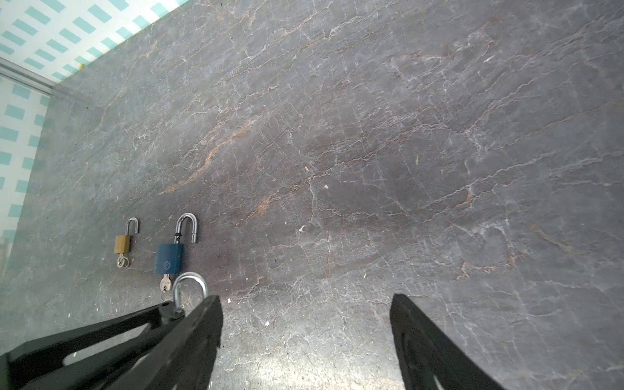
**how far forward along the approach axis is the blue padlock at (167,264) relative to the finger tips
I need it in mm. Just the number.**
142

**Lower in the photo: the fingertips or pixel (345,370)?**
pixel (345,370)

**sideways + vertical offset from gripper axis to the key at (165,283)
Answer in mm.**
left 180; down 145

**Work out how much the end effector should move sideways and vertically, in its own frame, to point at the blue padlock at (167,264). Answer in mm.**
left 170; down 116

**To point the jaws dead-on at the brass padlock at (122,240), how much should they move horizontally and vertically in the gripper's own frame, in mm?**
left 270; down 125

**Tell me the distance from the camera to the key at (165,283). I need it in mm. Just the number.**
283

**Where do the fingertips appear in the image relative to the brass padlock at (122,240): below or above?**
below

